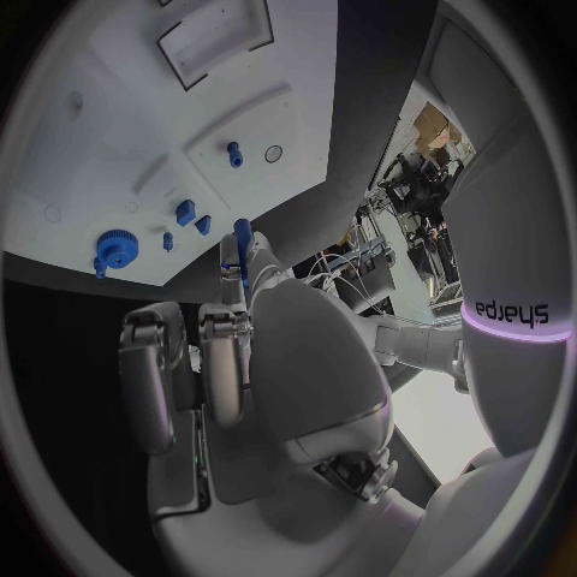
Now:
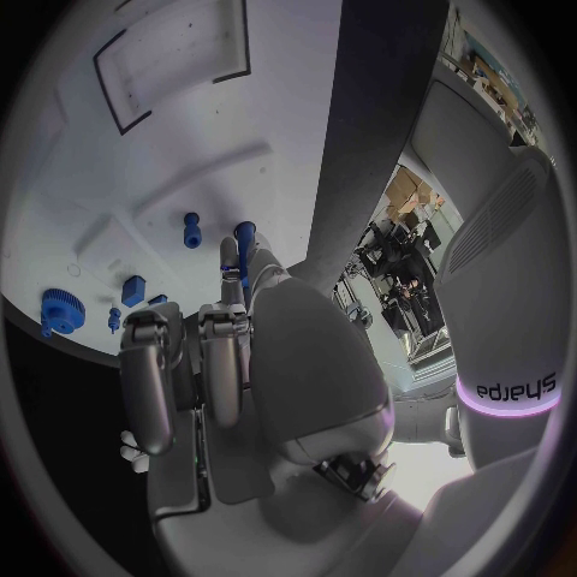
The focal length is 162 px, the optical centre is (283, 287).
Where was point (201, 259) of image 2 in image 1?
[239, 179]
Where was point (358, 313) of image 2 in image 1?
[382, 248]
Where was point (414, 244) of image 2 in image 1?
[444, 183]
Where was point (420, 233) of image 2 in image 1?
[451, 173]
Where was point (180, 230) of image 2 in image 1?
[226, 155]
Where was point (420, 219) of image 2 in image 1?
[451, 157]
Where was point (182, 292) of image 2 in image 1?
[224, 211]
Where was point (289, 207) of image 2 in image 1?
[309, 132]
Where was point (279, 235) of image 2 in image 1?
[302, 156]
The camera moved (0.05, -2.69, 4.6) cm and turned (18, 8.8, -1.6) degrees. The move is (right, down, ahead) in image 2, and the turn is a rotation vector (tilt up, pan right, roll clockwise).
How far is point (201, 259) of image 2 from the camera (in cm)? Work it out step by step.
Same point in image 1: (239, 179)
Lens distortion: too large to triangulate
Depth by eye ~ 14.9 cm
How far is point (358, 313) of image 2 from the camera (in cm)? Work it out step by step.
Same point in image 1: (382, 248)
Lens distortion: too large to triangulate
Depth by eye ~ 164.2 cm
